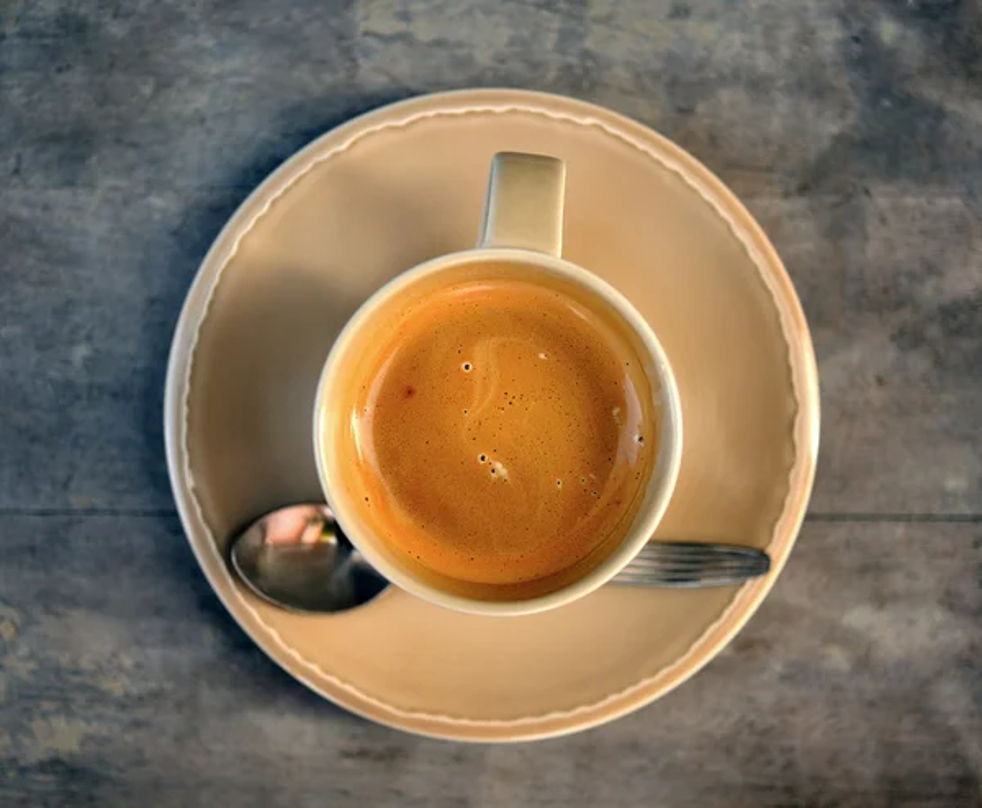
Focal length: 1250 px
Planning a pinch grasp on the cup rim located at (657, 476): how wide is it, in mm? about 76 mm
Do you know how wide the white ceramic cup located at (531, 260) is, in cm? about 7.3 cm
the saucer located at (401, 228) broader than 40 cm no
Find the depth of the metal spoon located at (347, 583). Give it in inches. about 11.6 in
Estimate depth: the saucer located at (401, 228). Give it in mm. about 288 mm
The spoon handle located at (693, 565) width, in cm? about 1.0 cm
